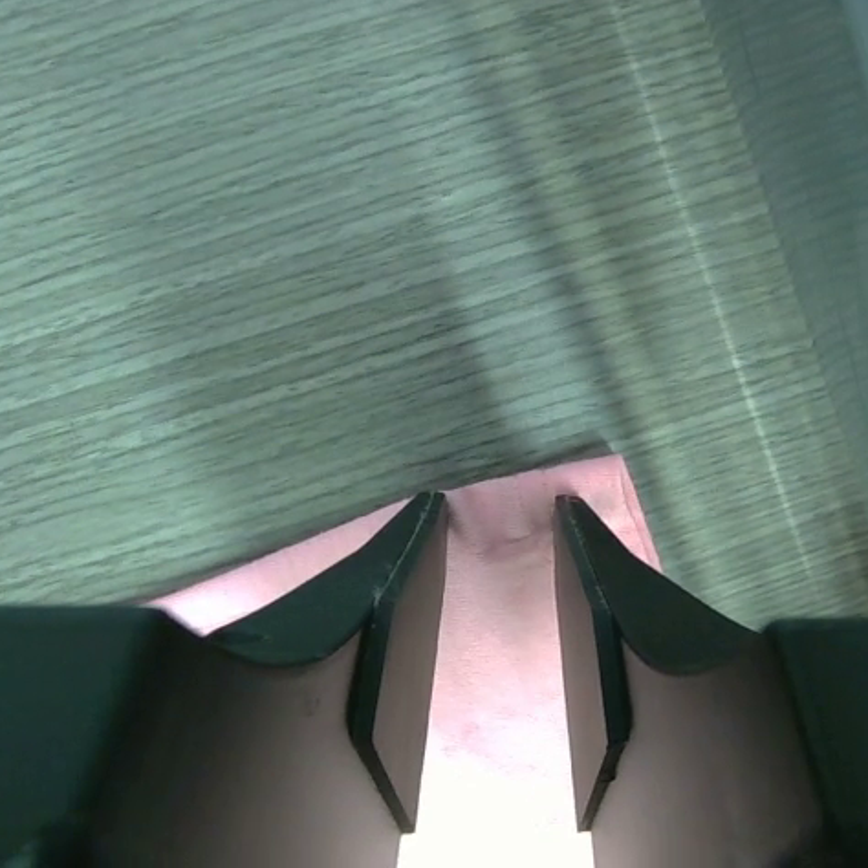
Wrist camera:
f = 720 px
Give me the fingertip distance to the pink cloth at 495,790. Round it. Tell me briefly. -> Looks like 7 centimetres.
